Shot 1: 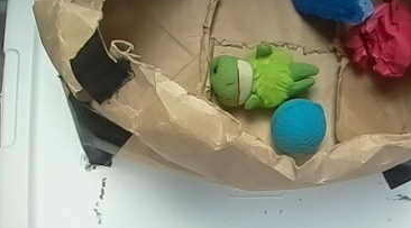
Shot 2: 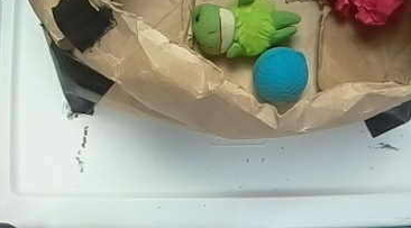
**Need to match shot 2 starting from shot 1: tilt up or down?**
down

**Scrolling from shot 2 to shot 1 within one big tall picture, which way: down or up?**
up

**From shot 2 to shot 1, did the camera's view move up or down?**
up

